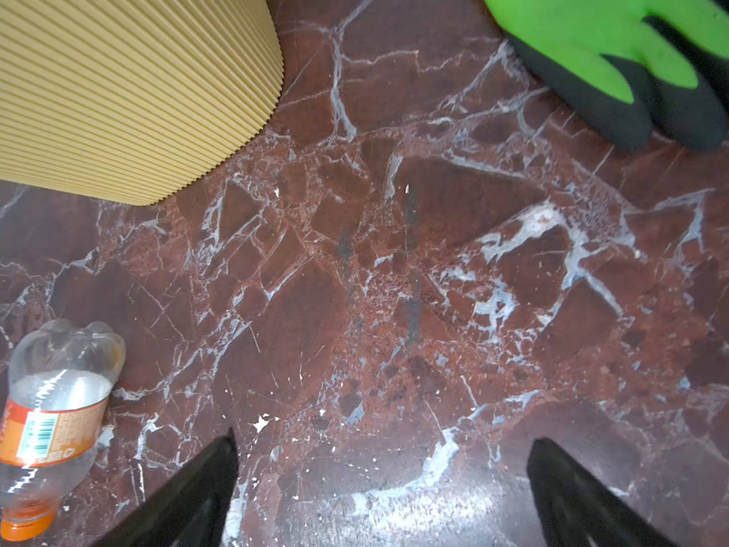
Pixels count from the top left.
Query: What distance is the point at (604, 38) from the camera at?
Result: About 6.5 in
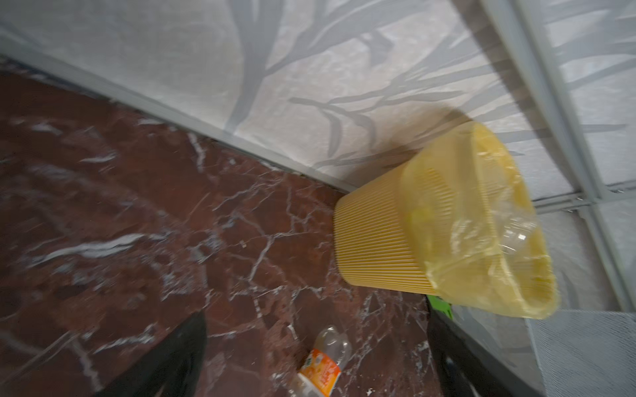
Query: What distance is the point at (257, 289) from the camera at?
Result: About 14.8 in
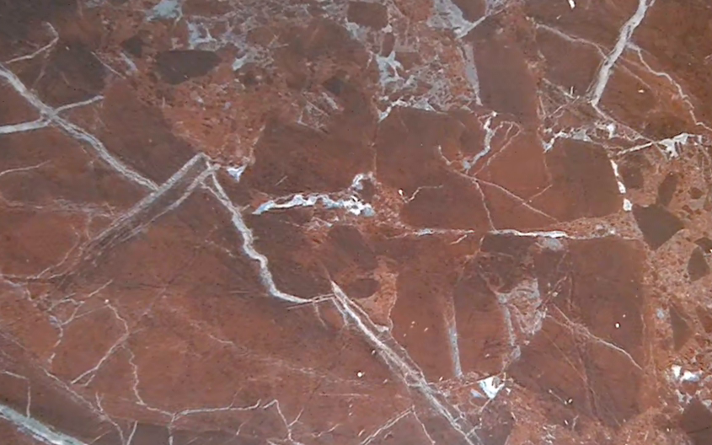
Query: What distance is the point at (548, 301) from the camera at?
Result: About 11.1 in
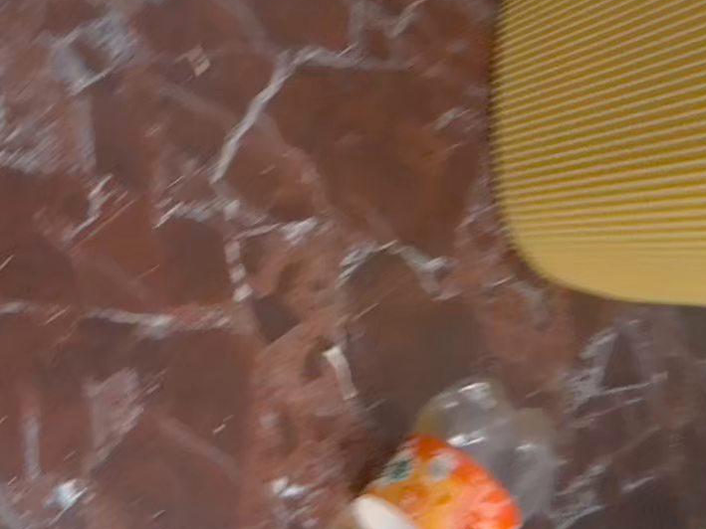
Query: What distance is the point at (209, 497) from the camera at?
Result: About 12.7 in
